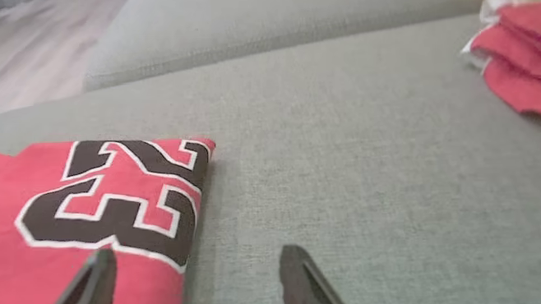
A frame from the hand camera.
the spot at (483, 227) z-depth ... 17.5 cm
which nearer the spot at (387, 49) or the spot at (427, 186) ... the spot at (427, 186)
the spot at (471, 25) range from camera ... 36.8 cm
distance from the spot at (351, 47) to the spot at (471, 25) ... 9.4 cm
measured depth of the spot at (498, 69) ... 26.6 cm
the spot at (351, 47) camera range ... 35.6 cm
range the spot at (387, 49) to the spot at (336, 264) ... 21.6 cm
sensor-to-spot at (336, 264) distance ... 16.4 cm
